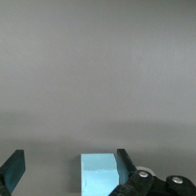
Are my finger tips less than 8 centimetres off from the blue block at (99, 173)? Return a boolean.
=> false
